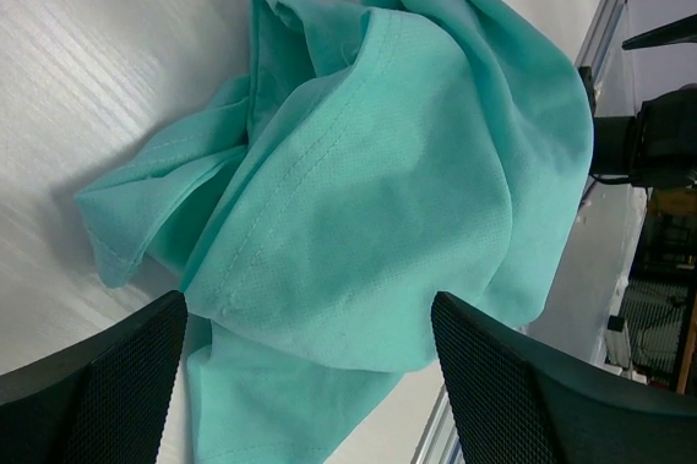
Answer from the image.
Is the robot's tool lined up with the teal cloth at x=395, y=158, allowing 1 cm of error?
no
After a 9 cm push forward along its pointing axis, is the end effector still shy of the teal cloth?
no
